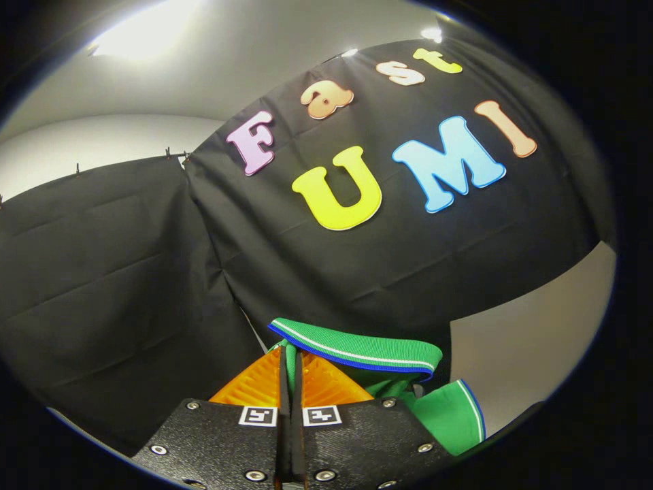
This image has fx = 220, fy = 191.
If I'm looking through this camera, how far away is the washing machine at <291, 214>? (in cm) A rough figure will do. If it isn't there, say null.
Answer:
null
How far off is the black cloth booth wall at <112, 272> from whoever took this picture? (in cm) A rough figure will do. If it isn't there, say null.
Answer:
50 cm.
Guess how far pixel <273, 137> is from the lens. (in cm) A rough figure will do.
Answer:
85 cm.
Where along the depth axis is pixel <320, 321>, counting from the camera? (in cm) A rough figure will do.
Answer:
80 cm.
